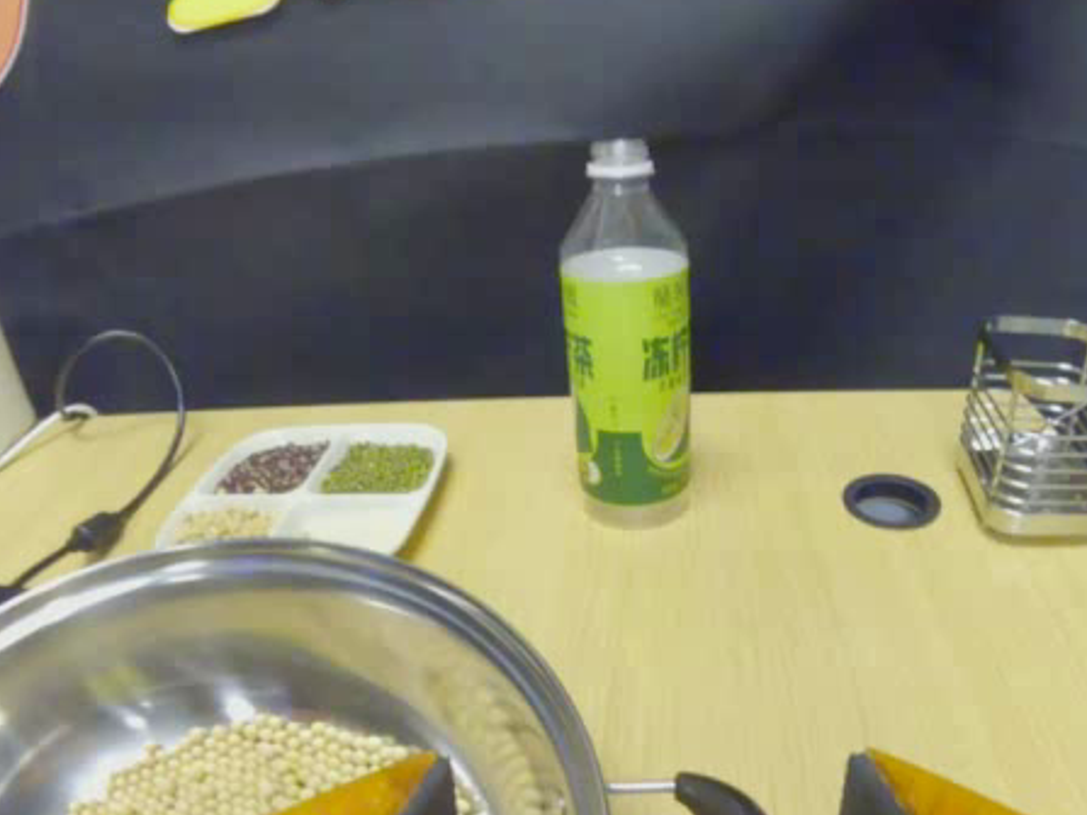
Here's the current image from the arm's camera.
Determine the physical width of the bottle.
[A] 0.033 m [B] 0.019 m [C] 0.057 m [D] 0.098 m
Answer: [C] 0.057 m
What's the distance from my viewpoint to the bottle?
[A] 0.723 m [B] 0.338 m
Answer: [B] 0.338 m
